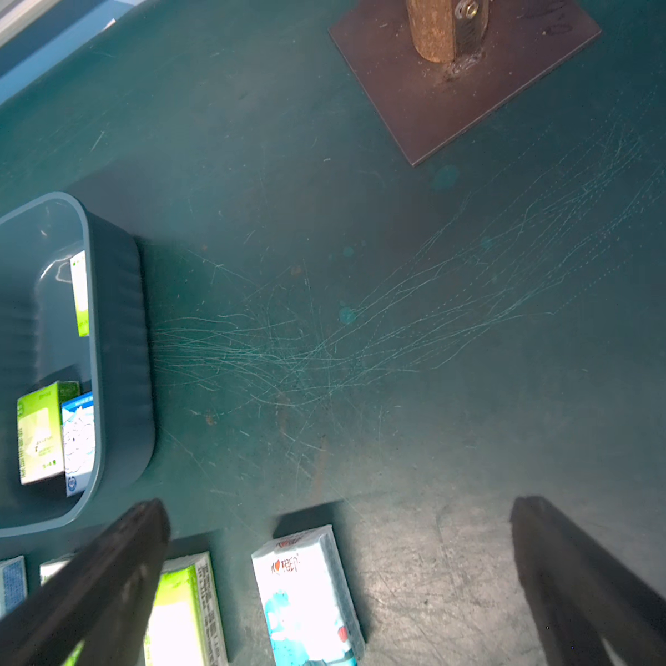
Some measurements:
Input: Teleop here — fingers closer to the blue cartoon tissue pack located at (311, 616) or the base plate located at (429, 98)?
Output: blue cartoon tissue pack
